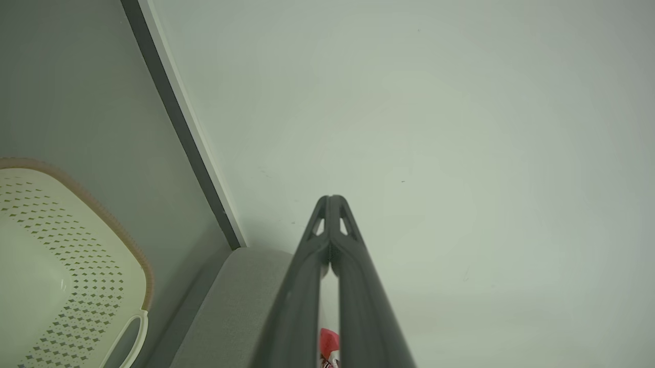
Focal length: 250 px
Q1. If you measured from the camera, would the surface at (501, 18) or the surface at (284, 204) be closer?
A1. surface at (501, 18)

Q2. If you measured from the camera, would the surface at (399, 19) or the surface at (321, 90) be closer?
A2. surface at (399, 19)

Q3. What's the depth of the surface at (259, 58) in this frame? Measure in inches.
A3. 15.5

